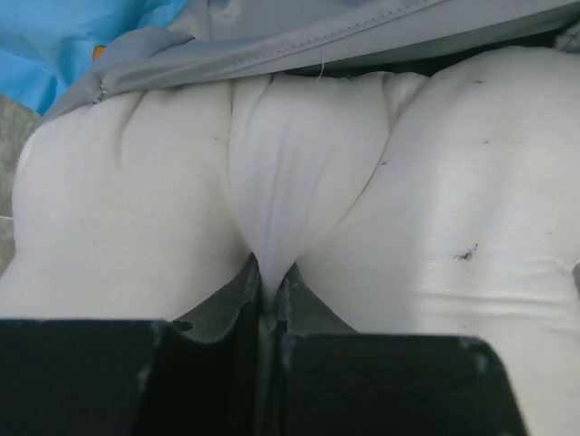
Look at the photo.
For this image, determine the depth of the pillow at (299, 173). [inches] Number only. Answer: 5.5
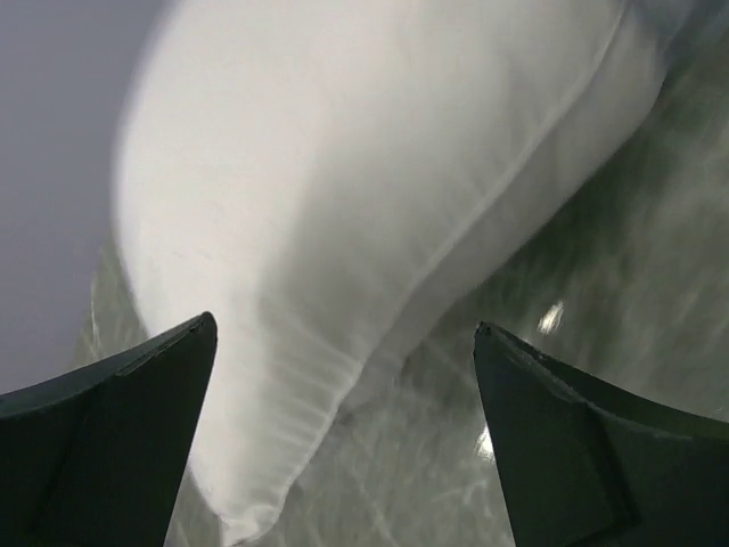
For this image, determine the depth of the pillow at (365, 171). [inches] Number only. Answer: 7.0
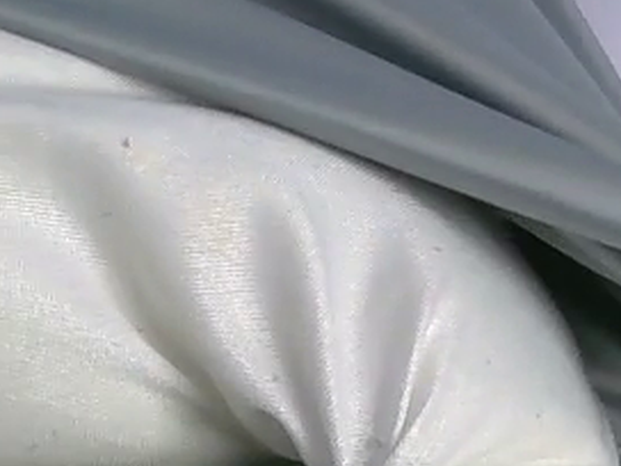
For this image, determine the depth of the grey pillowcase at (375, 5). [inches] Number only. Answer: 5.5
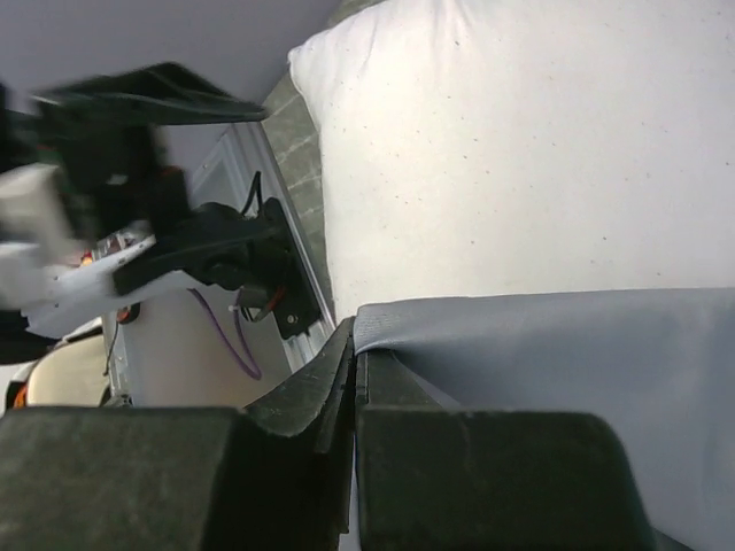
For this image, determine the depth of the point at (51, 119). [inches] Number only. Answer: 9.8
